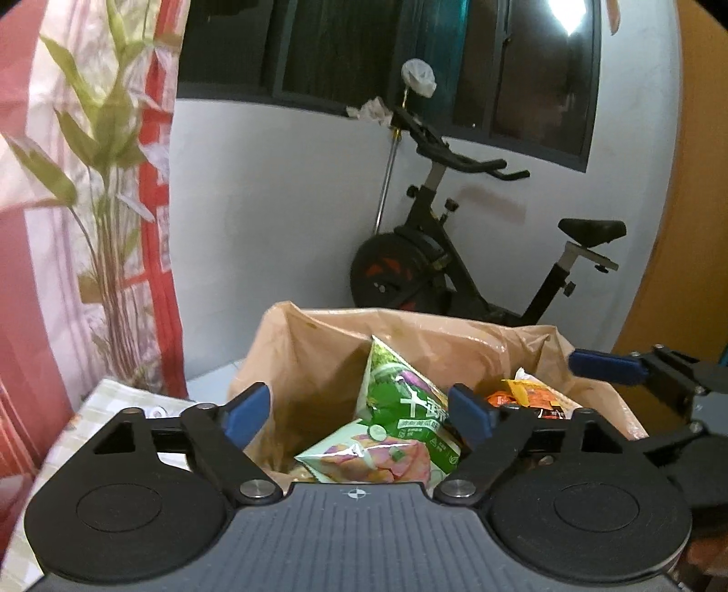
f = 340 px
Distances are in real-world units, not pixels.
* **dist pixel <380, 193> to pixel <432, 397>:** 146.9 centimeters.
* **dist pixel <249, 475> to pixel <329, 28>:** 168.5 centimeters.
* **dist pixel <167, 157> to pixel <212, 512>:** 71.7 centimeters.
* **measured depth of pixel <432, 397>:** 27.4 centimeters.
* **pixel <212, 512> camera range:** 5.0 centimeters.
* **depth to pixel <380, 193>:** 159.9 centimeters.
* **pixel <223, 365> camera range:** 128.2 centimeters.
